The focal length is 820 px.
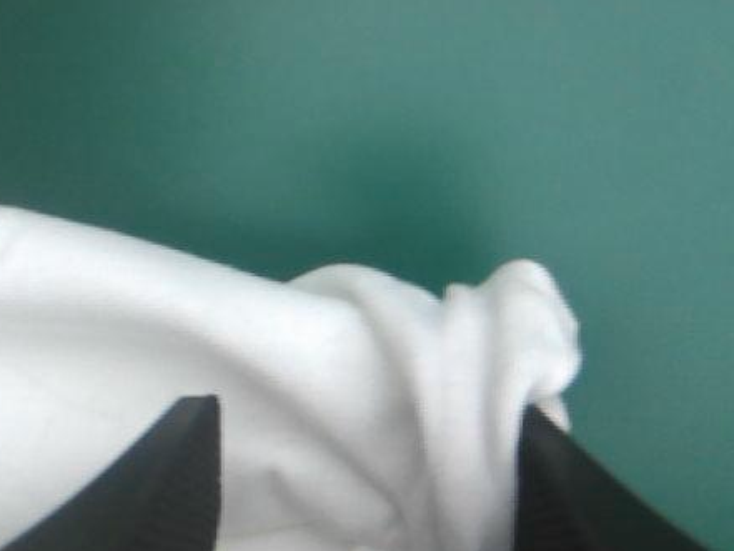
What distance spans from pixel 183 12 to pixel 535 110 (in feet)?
0.260

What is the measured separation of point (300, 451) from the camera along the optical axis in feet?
0.438

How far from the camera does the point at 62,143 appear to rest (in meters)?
0.182

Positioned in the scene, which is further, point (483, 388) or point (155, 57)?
point (155, 57)

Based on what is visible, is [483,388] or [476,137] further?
[476,137]

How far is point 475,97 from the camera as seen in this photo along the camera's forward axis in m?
0.177

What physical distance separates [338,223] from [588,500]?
10.2cm

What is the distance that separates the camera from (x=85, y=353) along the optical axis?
0.455 feet

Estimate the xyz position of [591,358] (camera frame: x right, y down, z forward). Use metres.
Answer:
(0.050, 0.018, 0.185)

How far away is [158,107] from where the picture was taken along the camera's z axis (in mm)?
180

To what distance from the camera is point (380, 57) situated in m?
0.177

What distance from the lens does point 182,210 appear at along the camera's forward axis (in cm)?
18.3

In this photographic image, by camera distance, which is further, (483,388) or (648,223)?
(648,223)

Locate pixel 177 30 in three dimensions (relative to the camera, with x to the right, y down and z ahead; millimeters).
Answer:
(-41, -54, 177)

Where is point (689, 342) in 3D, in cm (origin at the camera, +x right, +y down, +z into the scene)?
(7.0, 1.4, 18.3)

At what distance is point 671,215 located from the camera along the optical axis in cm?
17.9

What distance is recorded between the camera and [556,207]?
0.591 ft

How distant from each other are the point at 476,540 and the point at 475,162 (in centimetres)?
9.3

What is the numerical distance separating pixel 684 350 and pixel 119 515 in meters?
0.137

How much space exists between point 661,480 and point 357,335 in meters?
0.100

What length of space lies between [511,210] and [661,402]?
54 millimetres
